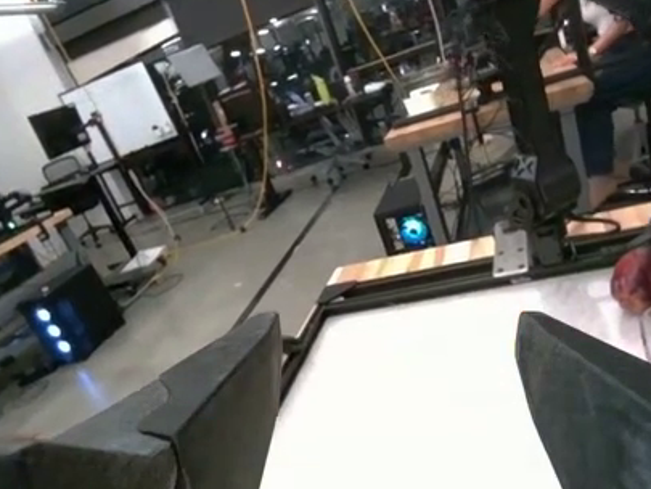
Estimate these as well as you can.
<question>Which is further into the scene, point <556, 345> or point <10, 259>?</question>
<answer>point <10, 259></answer>
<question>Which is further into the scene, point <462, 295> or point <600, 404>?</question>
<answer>point <462, 295></answer>
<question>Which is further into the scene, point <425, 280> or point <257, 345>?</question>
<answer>point <425, 280></answer>
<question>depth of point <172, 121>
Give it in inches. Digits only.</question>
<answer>177.2</answer>
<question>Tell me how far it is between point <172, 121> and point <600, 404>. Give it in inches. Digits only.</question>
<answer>186.9</answer>
